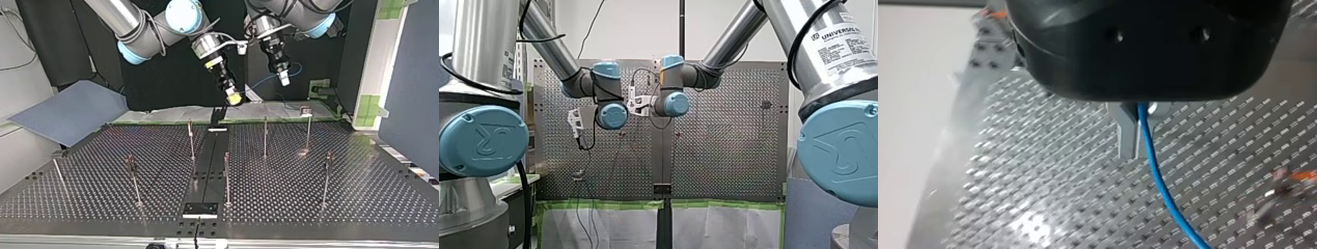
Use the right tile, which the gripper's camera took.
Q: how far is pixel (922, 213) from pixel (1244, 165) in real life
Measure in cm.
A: Approx. 40.3 cm
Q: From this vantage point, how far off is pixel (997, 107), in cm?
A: Approx. 54.9 cm
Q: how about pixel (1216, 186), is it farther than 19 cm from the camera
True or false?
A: True
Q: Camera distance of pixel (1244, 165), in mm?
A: Approx. 461 mm
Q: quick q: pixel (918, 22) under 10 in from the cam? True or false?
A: False
